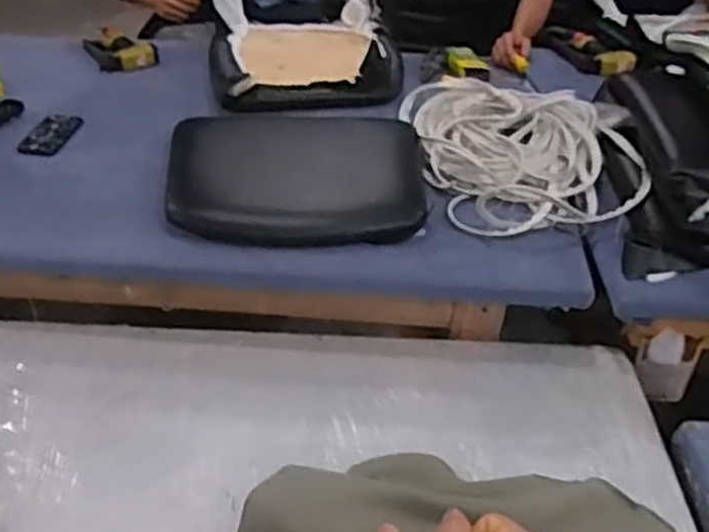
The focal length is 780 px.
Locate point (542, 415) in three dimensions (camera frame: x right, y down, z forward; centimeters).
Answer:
(28.2, 23.0, 118.9)

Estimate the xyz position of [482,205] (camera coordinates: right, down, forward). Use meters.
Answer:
(0.213, -0.097, 1.369)

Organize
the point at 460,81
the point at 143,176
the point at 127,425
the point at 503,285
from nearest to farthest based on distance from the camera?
the point at 127,425
the point at 503,285
the point at 143,176
the point at 460,81

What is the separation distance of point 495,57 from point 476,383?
102.1 centimetres

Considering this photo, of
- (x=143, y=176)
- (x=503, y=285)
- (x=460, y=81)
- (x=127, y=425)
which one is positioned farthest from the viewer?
(x=460, y=81)

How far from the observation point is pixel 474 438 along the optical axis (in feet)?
3.771

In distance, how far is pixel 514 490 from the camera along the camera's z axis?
100.4 cm

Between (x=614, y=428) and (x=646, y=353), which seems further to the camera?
(x=646, y=353)

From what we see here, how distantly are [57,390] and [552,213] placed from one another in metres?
0.872

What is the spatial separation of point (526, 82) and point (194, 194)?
34.11 inches

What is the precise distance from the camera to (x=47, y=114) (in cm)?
165.9

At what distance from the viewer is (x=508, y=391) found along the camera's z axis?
4.011 feet

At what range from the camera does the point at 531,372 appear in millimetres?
1266

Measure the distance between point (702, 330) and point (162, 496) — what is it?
2.937 ft

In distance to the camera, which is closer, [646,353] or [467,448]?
[467,448]

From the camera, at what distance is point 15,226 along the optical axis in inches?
55.91

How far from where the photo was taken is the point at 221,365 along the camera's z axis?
1.249 m

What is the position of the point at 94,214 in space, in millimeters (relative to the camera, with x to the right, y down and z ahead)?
(-489, -94, 1465)

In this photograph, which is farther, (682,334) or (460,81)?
(460,81)

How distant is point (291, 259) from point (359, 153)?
11.29 inches

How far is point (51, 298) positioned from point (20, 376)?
21.3 centimetres

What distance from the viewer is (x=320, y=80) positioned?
5.773 ft

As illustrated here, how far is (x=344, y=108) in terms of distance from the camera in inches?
67.01
